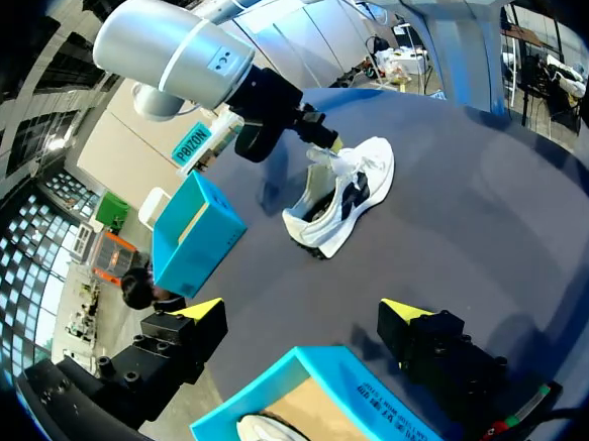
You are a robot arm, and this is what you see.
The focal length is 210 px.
The surface at (344, 44) is at a depth of 1998 mm.
The photo places the surface at (244, 358) at a depth of 391 mm.
Of the surface at (399, 169) and the surface at (149, 235), nearest the camera position is the surface at (399, 169).
Along the camera's viewing axis, the surface at (167, 89) is 169 mm out.
The camera is separated from the surface at (442, 292) by 259 mm.
